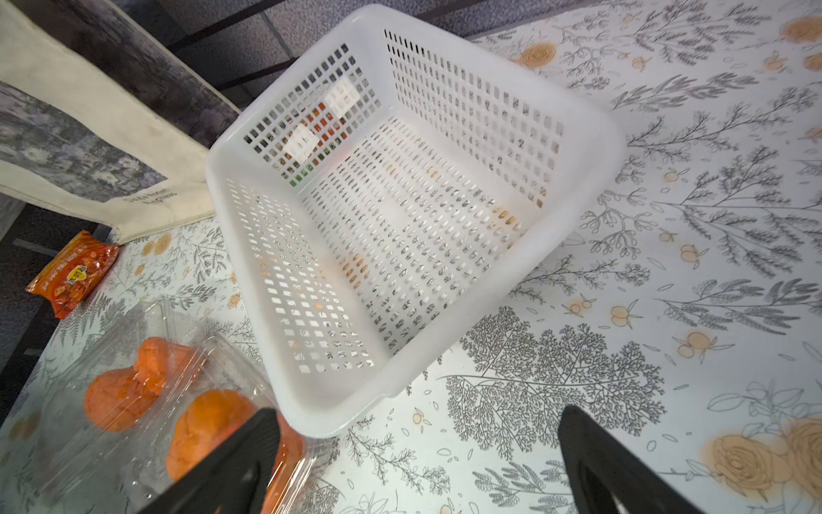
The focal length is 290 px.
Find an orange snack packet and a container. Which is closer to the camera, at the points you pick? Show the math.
Orange snack packet: at (72, 273), depth ≈ 49.9 cm
Container: at (406, 172), depth ≈ 35.7 cm
Depths: 35.7 < 49.9
Answer: container
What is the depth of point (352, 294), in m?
0.319
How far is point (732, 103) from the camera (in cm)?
25.3
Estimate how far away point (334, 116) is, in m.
0.381
